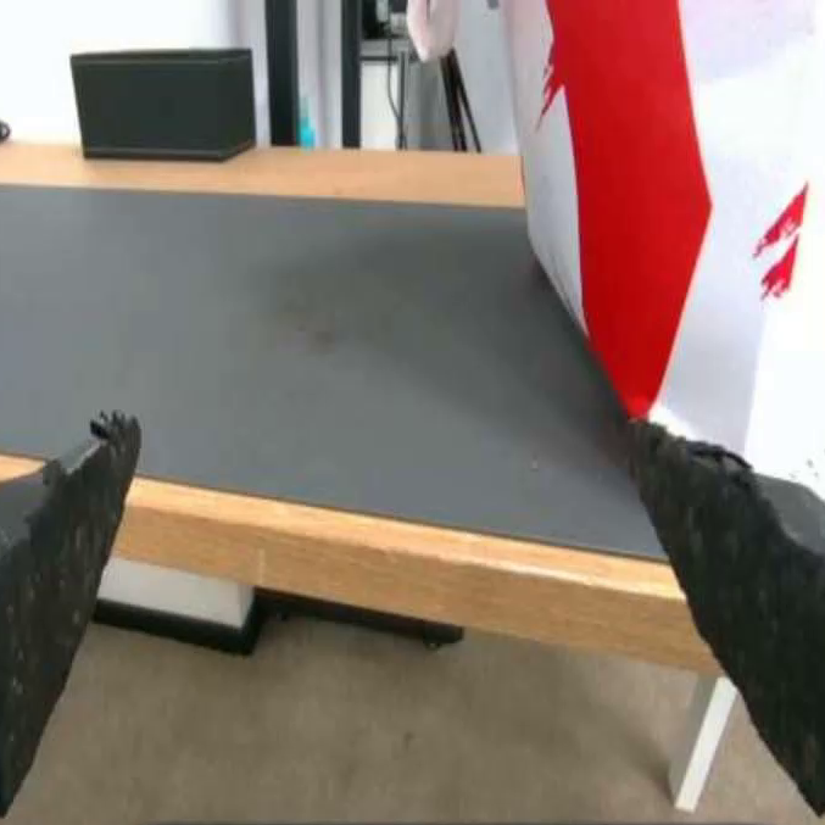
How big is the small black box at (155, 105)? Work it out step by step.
True span ≈ 22.3 cm
Opposite edges: (78, 107), (252, 103)
Span in pixels = √((252 - 78)² + (107 - 103)²) = 174 px
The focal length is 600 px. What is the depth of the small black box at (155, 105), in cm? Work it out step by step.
Depth = focal length · true span / span in pixels = 600 · 22.3 / 174 = 76.9 cm
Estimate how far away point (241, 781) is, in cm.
102.8
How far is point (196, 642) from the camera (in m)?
1.24
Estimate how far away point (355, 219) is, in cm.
52.2
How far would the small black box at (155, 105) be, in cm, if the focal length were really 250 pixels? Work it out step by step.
Depth = focal length · true span / span in pixels = 250 · 22.3 / 174 = 32.0 cm
